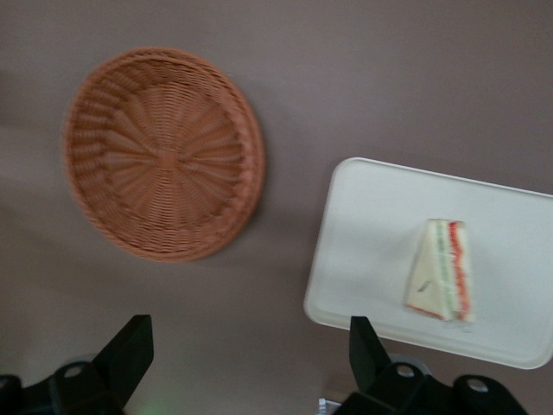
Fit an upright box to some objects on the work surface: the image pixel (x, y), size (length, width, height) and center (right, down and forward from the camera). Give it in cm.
1. brown wicker basket: [164, 155], [28.1, 28.1, 6.0], [-15.8, -6.9, 48.8] cm

